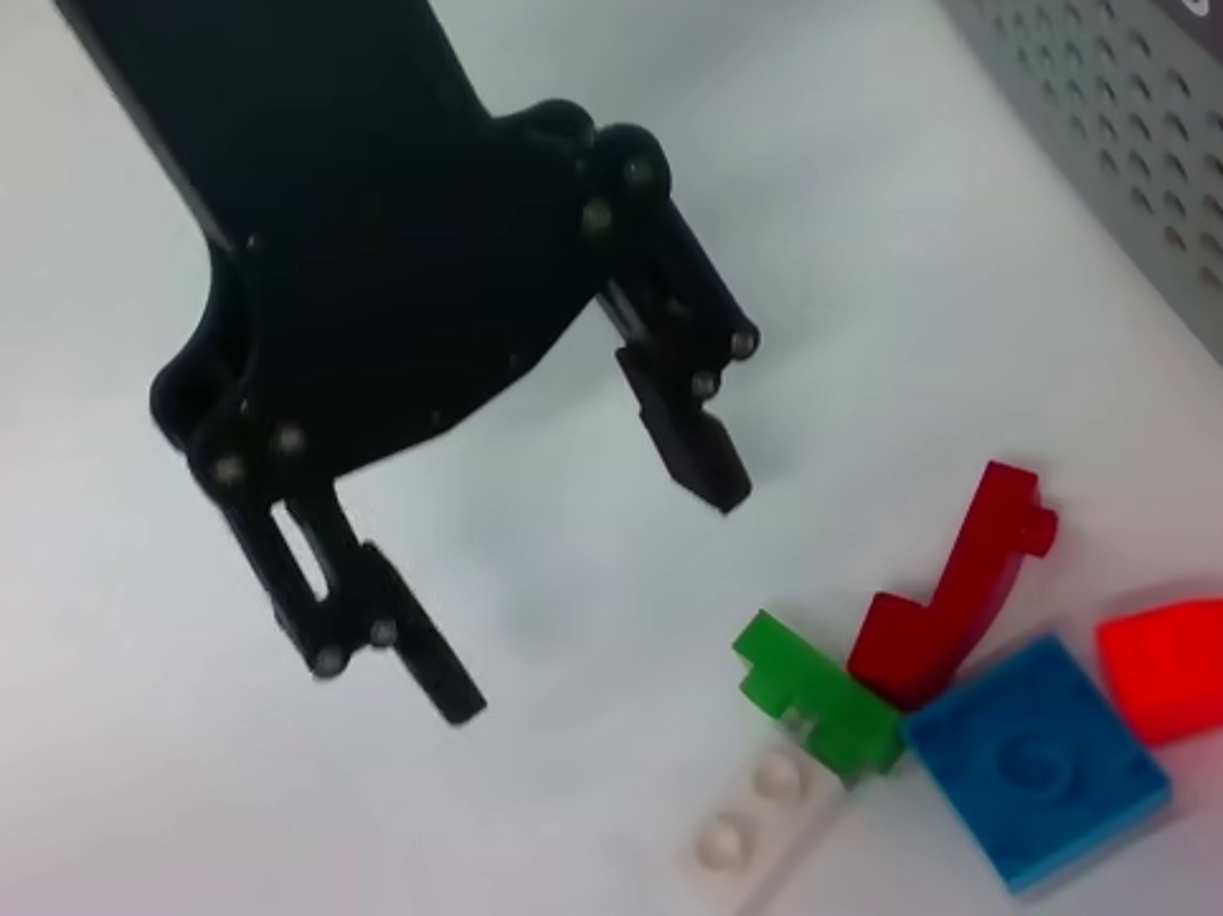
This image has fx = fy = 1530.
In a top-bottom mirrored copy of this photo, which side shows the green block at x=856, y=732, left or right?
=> right
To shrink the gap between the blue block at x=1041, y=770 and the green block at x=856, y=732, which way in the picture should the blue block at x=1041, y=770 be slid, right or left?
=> left
